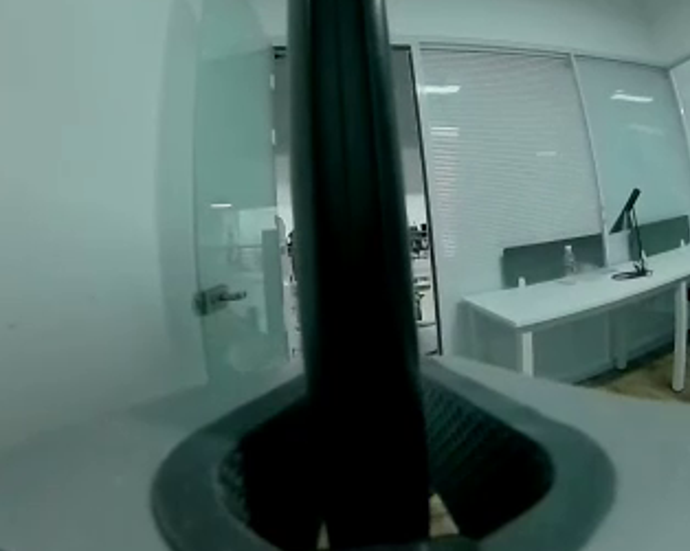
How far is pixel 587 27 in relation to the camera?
158.4 centimetres

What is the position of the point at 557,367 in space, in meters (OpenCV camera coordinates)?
(1.302, 0.638, 1.884)

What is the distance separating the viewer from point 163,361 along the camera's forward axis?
0.829 m

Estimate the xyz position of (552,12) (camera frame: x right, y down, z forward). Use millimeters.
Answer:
(1458, -1785, 1565)

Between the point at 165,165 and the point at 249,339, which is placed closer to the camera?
the point at 165,165

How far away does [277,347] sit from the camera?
1604 mm

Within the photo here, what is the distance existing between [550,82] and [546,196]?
781 millimetres

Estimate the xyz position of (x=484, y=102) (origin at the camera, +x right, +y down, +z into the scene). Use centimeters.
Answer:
(82.8, -100.6, 166.5)

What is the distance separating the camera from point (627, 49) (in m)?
1.614

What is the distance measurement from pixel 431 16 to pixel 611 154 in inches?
61.16

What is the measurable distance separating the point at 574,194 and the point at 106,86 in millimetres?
2325

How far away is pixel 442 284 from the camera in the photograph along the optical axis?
5.940ft

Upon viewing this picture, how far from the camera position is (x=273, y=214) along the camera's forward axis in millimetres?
1670

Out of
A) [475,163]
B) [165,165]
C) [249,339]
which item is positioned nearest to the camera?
[165,165]

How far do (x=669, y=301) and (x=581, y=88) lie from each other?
68.21 inches

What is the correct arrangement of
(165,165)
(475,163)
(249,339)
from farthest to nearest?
(475,163), (249,339), (165,165)

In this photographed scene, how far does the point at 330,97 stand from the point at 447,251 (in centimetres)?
182.0

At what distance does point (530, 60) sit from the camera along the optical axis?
1628 mm

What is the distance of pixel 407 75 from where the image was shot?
166.4cm

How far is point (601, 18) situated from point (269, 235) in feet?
9.362

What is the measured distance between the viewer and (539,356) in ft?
6.114

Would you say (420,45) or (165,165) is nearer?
(165,165)

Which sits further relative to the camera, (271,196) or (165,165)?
(271,196)
